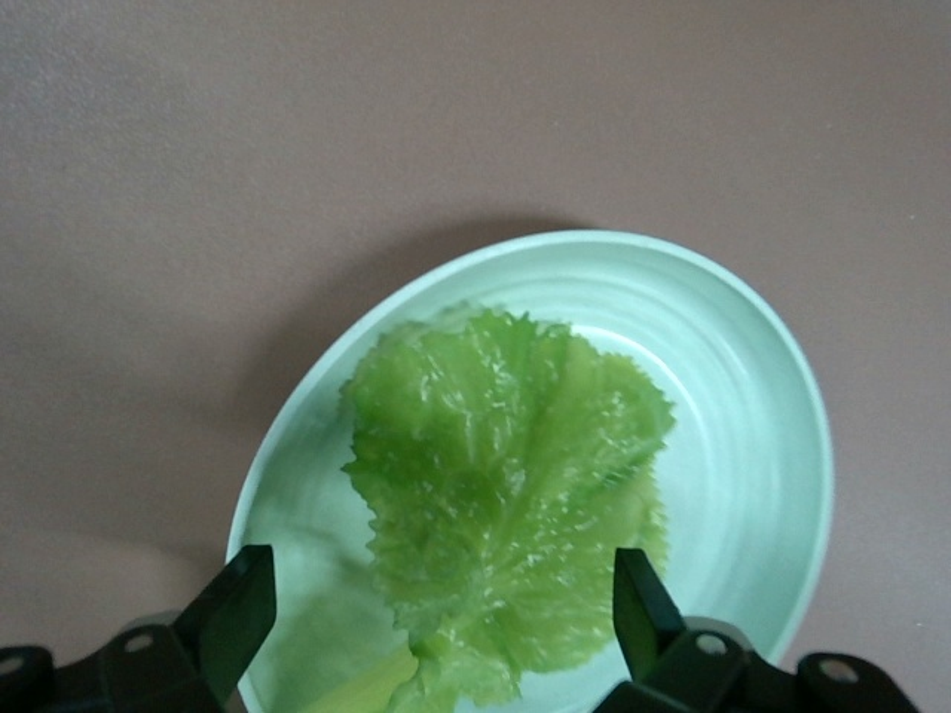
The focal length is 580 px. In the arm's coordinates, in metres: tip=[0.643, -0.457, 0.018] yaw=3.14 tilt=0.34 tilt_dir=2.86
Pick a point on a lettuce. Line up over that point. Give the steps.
Lettuce: at (510, 438)
Going straight down, the gripper lands at: (444, 580)
Gap right in the picture ≈ 0.022 m
Gap up in the picture ≈ 0.038 m
Picture right, in the arm's axes = (cos(yaw), sin(yaw)) = (cos(3.14), sin(3.14)) = (-1.000, 0.002)
Picture up, in the arm's axes = (-sin(yaw), cos(yaw)) = (-0.002, -1.000)
Move = gap right × picture right + gap up × picture up = 0.022 × (-1.000, 0.002) + 0.038 × (-0.002, -1.000) = (-0.022, -0.038) m
Goal = tip + move = (0.643, -0.457) + (-0.022, -0.038) = (0.621, -0.495) m
Distance to move = √((-0.022)² + (-0.038)²) = 0.044 m
Lined up already (within 0.02 m)? 0.044 ≥ 0.02, so no
